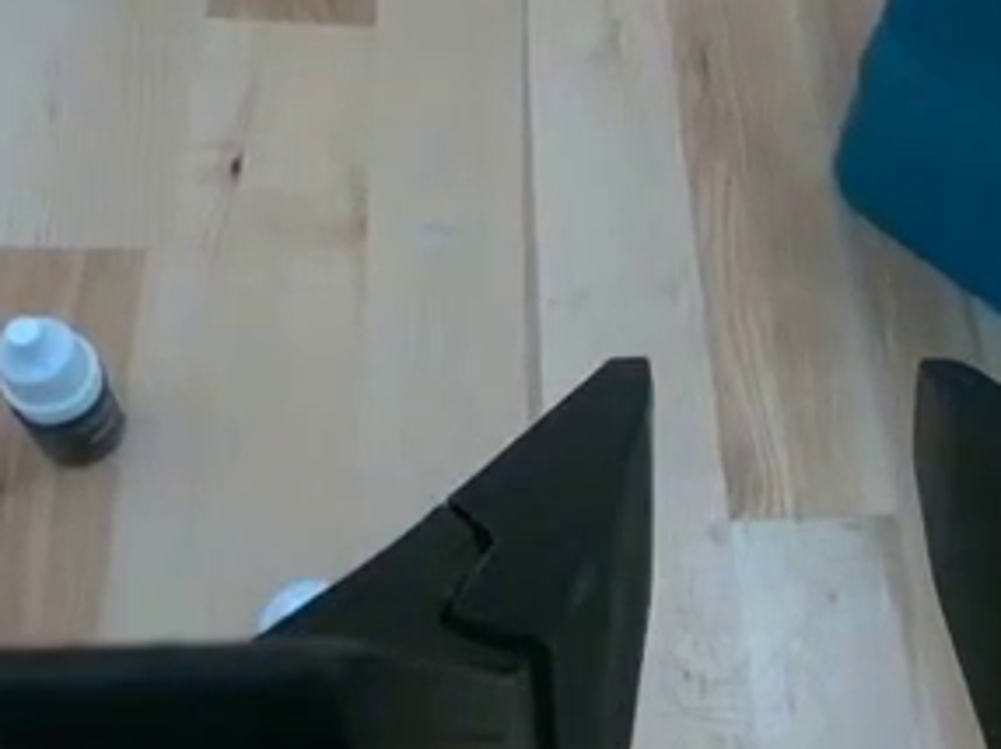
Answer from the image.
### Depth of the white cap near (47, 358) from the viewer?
22 centimetres

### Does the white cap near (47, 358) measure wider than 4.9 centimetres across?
No

